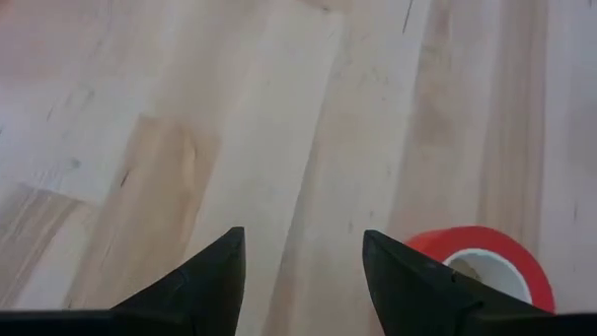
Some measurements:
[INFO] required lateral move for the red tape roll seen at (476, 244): Right.
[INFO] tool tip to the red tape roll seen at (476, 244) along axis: 3 centimetres.
